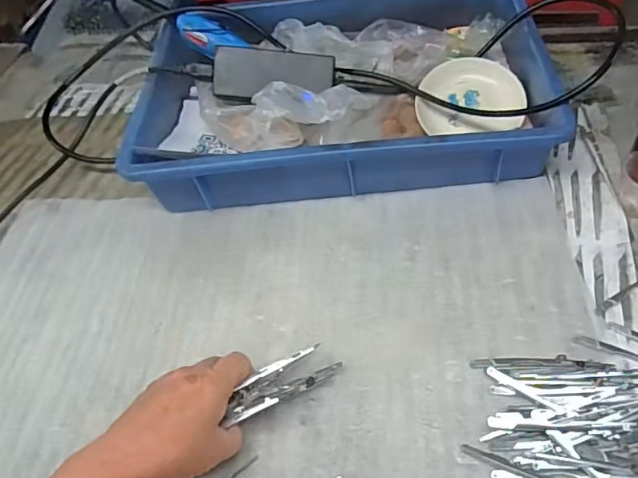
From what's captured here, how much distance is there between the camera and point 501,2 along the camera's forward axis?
23.57 inches

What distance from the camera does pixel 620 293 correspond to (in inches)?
16.96

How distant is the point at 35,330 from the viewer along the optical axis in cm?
50.3

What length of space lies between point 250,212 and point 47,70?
1.384 ft

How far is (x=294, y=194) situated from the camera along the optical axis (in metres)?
0.543

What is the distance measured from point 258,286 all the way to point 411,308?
145 millimetres

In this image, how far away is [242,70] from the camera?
561mm

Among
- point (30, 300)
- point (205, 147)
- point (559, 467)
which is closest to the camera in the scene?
point (559, 467)

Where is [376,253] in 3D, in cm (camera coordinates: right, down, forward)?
(5.7, 1.4, 49.7)

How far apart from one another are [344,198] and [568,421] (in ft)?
0.982

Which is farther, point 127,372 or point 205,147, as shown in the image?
point 205,147

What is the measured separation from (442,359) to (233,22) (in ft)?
1.502

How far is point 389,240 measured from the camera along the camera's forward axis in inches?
19.82

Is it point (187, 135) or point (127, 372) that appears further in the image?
point (187, 135)

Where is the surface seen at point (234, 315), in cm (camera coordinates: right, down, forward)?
(-7.4, 6.9, 48.2)

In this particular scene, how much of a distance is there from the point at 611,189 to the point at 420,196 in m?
0.191

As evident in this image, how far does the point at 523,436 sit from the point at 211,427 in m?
0.222

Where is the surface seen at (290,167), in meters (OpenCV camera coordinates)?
(-0.025, -0.069, 0.511)

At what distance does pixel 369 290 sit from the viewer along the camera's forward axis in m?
0.474

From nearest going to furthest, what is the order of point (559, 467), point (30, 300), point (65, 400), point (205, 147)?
point (559, 467) < point (65, 400) < point (30, 300) < point (205, 147)

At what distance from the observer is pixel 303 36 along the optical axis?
606 millimetres

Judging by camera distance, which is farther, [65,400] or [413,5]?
[413,5]

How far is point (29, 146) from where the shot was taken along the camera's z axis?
0.662 meters
